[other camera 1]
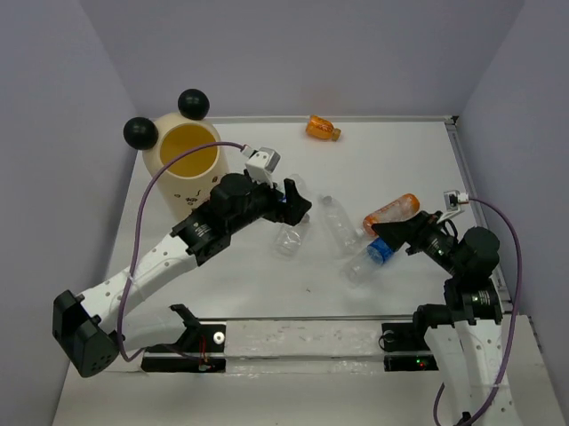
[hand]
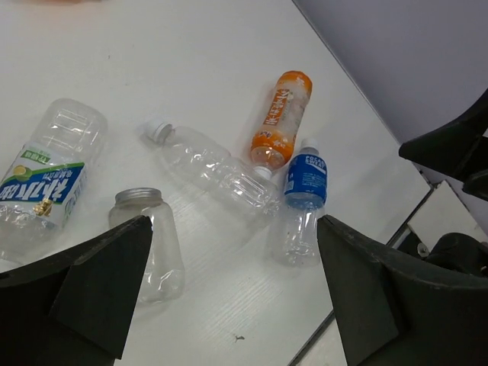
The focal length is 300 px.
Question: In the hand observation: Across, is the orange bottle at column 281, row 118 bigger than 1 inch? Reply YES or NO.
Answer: YES

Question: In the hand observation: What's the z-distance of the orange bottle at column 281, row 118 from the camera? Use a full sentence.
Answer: The camera is separated from the orange bottle at column 281, row 118 by 18.1 inches.

